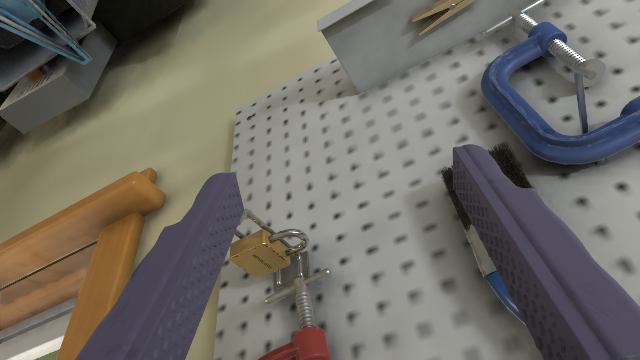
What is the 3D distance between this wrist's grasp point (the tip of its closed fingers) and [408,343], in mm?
178

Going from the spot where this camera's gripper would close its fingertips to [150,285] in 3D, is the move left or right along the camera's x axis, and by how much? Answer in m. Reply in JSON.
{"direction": "left", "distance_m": 0.050}

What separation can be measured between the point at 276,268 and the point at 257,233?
0.038 m

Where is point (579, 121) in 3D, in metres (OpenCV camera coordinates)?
(0.198, -0.045, 0.337)

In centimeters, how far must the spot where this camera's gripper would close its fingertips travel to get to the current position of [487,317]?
17.5

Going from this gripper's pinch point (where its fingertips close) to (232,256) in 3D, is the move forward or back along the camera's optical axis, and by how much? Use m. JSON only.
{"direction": "forward", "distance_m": 0.181}

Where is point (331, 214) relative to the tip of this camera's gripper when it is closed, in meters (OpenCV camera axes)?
(0.002, 0.032, 0.241)

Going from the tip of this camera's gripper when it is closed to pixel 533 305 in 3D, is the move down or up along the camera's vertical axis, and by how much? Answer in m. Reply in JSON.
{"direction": "down", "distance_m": 0.027}

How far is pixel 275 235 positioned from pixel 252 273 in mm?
47

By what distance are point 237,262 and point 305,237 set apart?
2.32 inches

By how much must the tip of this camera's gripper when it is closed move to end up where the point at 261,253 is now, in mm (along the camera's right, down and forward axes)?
(-55, 58, 180)

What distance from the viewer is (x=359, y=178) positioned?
0.419 meters

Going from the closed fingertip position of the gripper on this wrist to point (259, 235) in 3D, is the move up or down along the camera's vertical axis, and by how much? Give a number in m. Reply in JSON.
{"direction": "down", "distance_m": 0.044}

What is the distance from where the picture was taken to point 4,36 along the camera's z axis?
3.235 ft

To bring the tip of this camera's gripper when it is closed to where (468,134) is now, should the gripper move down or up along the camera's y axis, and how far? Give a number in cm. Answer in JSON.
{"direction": "up", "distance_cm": 3.9}

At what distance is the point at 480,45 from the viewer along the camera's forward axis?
44.9 cm

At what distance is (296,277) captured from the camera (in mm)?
379

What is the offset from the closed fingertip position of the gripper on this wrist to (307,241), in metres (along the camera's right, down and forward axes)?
(-0.019, 0.049, 0.184)

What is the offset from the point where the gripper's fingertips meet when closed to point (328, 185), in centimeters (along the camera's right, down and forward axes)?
(-0.1, 0.6, 26.7)

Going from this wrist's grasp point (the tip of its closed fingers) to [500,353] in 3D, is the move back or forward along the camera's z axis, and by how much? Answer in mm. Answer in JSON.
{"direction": "forward", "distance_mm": 98}
